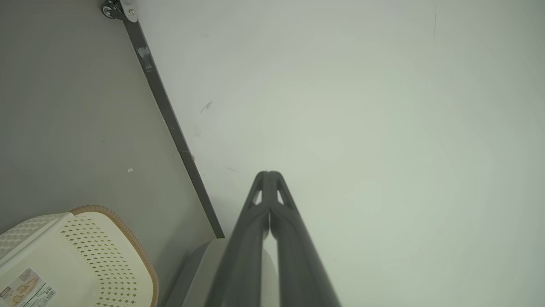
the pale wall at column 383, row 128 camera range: 0.683 meters
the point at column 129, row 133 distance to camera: 0.595 meters
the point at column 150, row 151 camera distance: 0.667 meters
